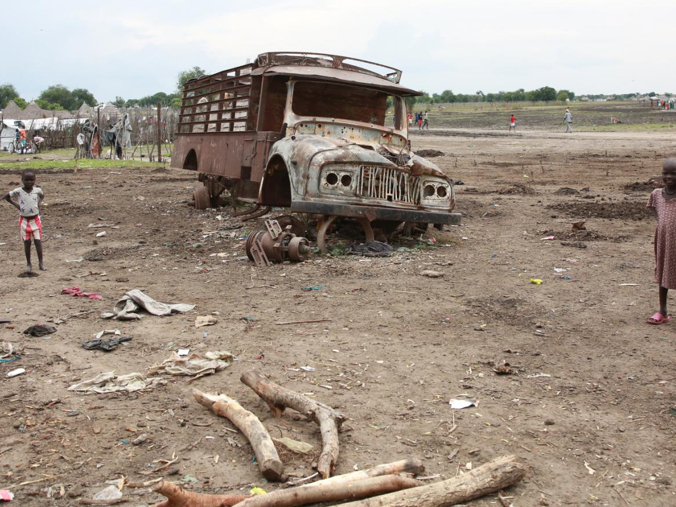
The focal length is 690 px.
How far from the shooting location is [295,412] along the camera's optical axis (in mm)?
4036

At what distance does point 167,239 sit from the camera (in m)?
9.78

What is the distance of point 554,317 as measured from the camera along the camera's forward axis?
593 cm

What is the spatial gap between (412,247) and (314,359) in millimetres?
4067

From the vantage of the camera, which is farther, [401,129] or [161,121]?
[161,121]

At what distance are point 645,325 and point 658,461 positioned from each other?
2401 mm

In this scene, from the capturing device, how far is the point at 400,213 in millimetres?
7989

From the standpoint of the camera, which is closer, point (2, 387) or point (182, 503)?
point (182, 503)

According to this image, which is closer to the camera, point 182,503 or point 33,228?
point 182,503

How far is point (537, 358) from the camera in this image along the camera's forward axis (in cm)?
494

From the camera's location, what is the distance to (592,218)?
11111 millimetres

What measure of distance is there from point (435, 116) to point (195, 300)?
54538 millimetres

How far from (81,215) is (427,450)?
32.8ft

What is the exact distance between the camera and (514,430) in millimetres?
3812

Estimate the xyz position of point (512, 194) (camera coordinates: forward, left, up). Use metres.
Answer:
(14.14, -3.59, 1.21)

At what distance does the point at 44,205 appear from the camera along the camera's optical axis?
13.1 meters

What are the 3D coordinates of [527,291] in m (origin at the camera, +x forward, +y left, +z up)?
(6.77, -1.86, -0.37)

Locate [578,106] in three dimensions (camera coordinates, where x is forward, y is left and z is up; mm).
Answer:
(66051, -23077, 14083)

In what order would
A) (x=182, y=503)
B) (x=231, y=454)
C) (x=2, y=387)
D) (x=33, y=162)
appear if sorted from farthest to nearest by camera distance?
1. (x=33, y=162)
2. (x=2, y=387)
3. (x=231, y=454)
4. (x=182, y=503)

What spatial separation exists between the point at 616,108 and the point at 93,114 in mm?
43241

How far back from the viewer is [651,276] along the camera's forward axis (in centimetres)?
720

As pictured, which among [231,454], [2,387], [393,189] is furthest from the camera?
[393,189]

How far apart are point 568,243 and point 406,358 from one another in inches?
194
